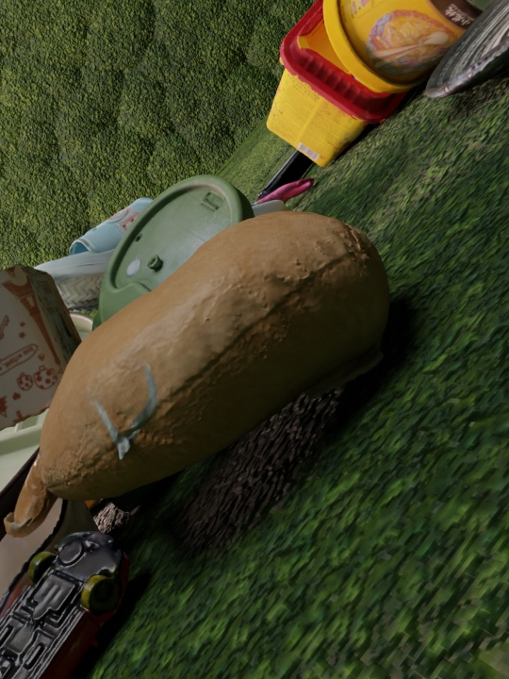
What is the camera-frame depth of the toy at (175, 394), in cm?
38.5
